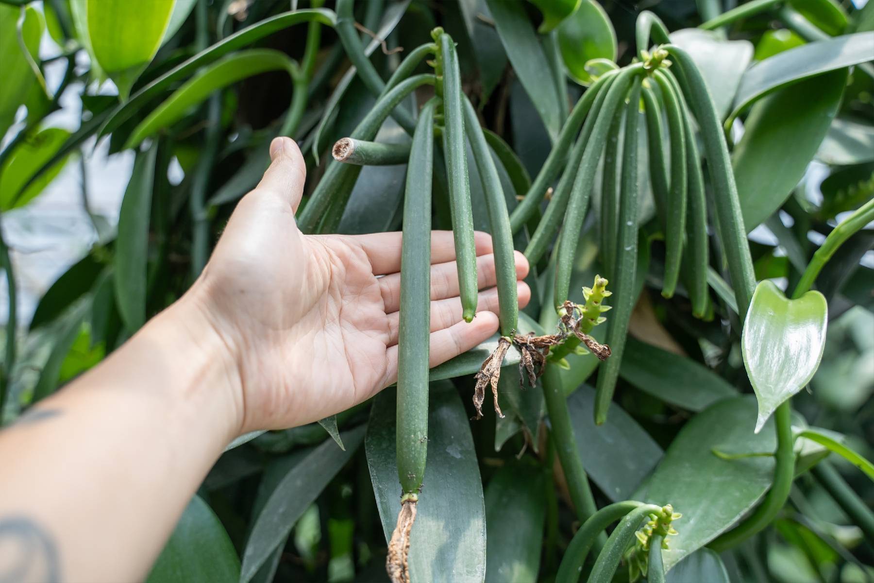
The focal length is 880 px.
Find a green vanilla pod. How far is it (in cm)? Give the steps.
Pixel: (621, 265)
Opposite edges: (600, 423), (637, 79)
Size in pixels = √((637 − 600)² + (423 − 79)²) = 346 px
Physical size ≈ 17.4 cm
Distance from the camera = focal length × physical size / size in pixels = 880 × 17.4 / 346 = 44.3 cm
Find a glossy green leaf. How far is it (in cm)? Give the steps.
Pixel: (210, 58)
Opposite edges: (100, 131), (330, 10)
Size in pixels = √((330 − 100)² + (131 − 10)²) = 260 px
Physical size ≈ 15.1 cm
Distance from the camera = focal length × physical size / size in pixels = 880 × 15.1 / 260 = 51.1 cm
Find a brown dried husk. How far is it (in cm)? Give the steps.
Pixel: (490, 377)
Opposite edges: (477, 418), (502, 336)
Size in pixels = √((502 − 477)² + (418 − 336)²) = 86 px
Physical size ≈ 3.8 cm
Distance from the camera = focal length × physical size / size in pixels = 880 × 3.8 / 86 = 38.9 cm
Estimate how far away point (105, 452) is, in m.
0.337
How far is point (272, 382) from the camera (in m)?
0.406
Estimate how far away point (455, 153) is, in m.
0.416
